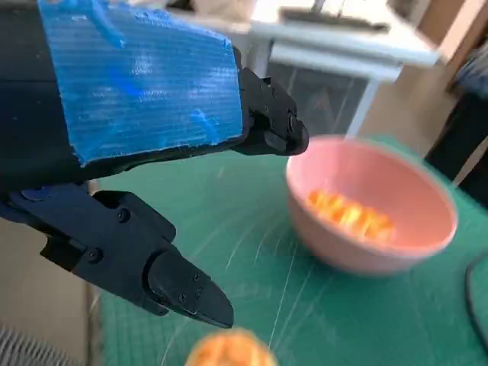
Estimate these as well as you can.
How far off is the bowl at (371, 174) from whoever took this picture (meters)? Close to 0.419 m.
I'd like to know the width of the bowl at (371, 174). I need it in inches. Around 6.9 in, I'd say.
